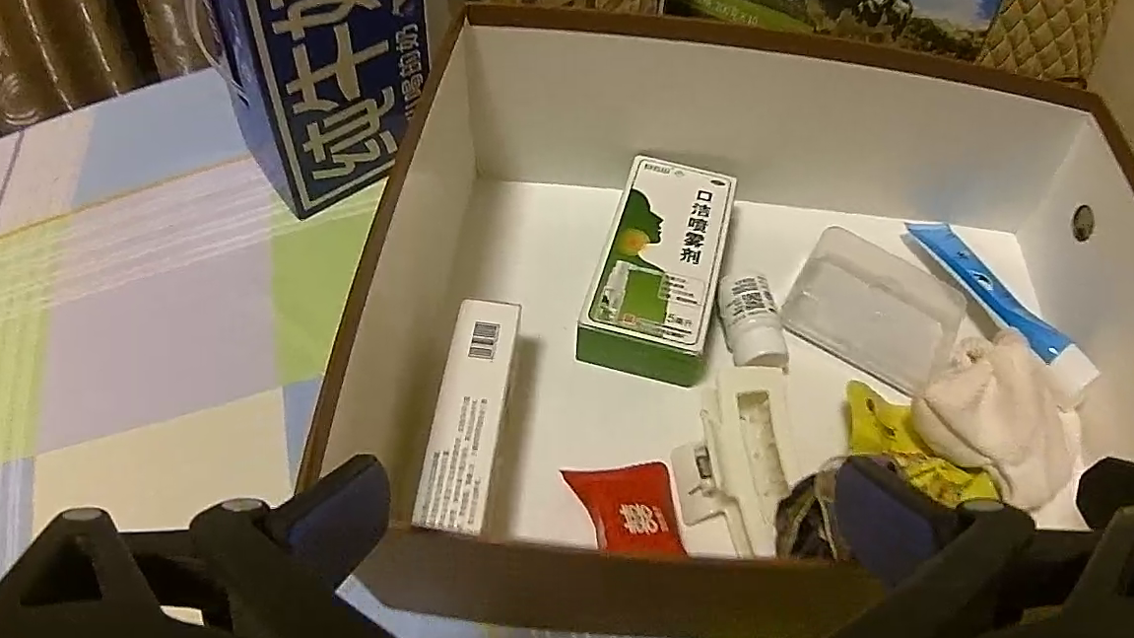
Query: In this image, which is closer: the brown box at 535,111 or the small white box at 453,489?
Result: small white box
